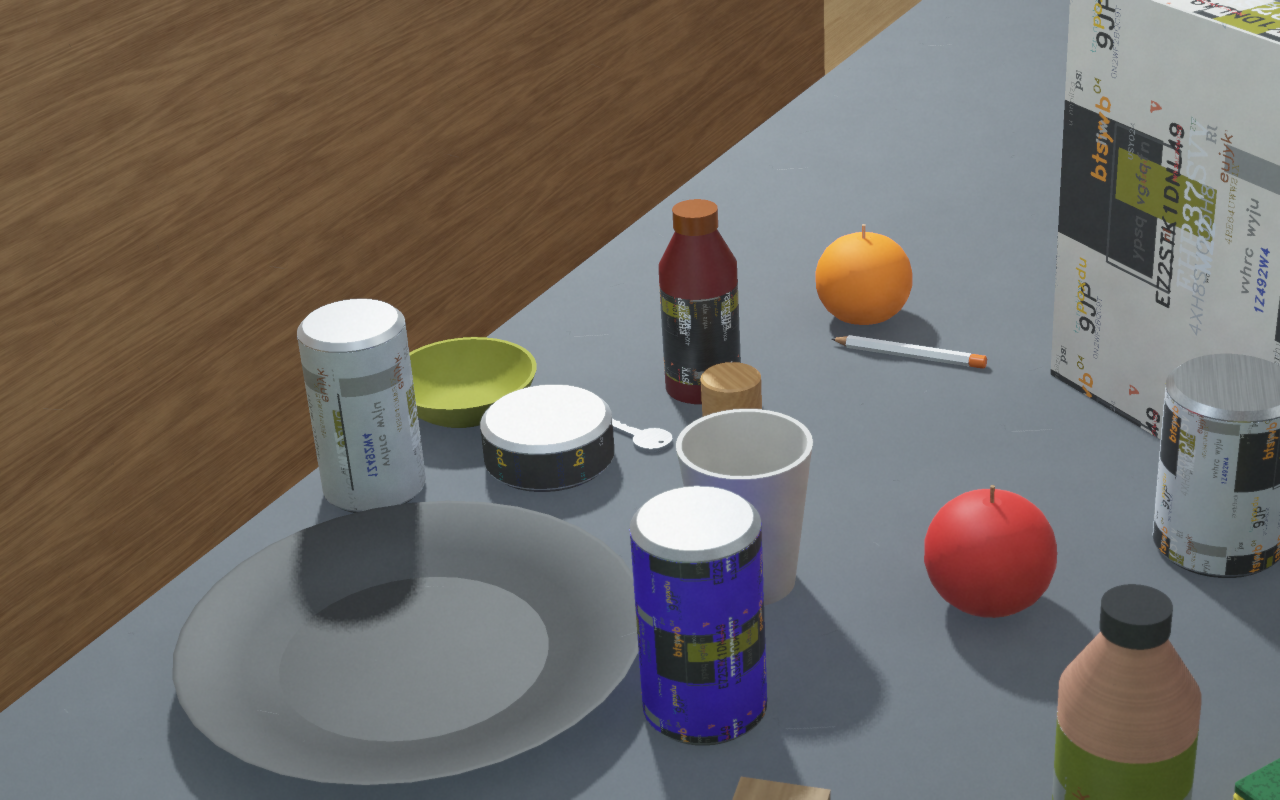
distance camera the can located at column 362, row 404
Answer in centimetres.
117.3 centimeters

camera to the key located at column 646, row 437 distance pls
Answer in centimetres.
127.0 centimeters

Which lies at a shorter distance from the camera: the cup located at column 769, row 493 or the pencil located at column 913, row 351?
The cup

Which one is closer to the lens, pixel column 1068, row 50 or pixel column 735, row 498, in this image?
Pixel column 735, row 498

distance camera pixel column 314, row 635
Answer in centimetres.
109.9 centimeters

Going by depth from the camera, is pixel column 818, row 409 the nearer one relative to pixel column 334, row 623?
No

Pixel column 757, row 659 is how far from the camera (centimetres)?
98.8 centimeters

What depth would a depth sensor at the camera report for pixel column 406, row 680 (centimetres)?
105.8 centimeters

